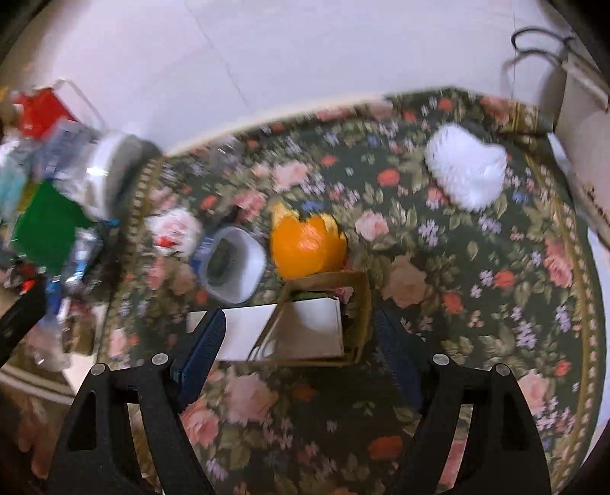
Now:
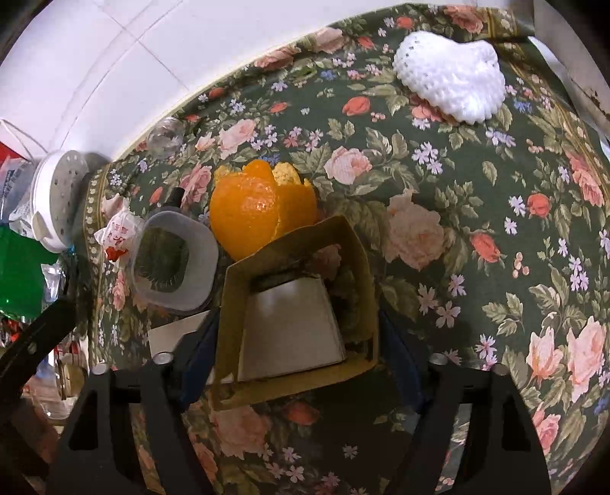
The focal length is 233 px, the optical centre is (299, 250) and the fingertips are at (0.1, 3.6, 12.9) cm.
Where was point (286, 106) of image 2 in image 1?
[335, 161]
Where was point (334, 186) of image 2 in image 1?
[359, 239]
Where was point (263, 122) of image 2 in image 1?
[314, 169]
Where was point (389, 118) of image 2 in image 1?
[410, 194]
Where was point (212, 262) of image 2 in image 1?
[258, 272]
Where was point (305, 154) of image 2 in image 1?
[344, 209]
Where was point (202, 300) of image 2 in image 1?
[245, 298]
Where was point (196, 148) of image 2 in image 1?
[253, 173]
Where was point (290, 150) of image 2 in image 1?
[333, 202]
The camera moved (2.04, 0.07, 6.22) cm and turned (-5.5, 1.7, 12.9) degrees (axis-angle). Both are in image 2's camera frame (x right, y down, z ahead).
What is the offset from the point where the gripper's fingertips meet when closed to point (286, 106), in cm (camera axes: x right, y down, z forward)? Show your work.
Match in image 1: (335, 161)
Lens distortion: too large to triangulate
Estimated depth ≈ 19.7 cm
Right of the camera ≈ -1.3 cm
Down from the camera ≈ -14.2 cm
From the fingertips = (right, down, depth) − fingertips = (-1.3, -14.2, 19.7) − (0.1, 3.6, 12.9) = (-1.4, -17.8, 6.8) cm
Between the fingers? no
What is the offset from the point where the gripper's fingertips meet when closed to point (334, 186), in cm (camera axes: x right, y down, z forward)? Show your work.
Match in image 1: (359, 239)
Lens distortion: too large to triangulate
Estimated depth ≈ 14.8 cm
Right of the camera ≈ 2.3 cm
Down from the camera ≈ -4.2 cm
From the fingertips = (right, down, depth) − fingertips = (2.3, -4.2, 14.8) − (0.1, 3.6, 12.9) = (2.2, -7.8, 1.9) cm
Between the fingers? no
